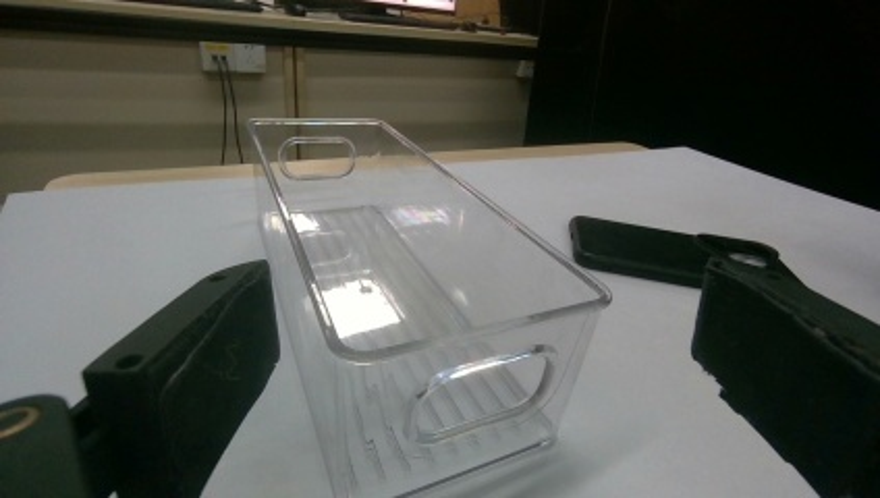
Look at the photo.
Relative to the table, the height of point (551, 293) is 2.3 inches.
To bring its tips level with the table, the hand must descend 3.9 inches.
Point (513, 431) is 0.7 inches above the table.
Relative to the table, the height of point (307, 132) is 2.7 inches.
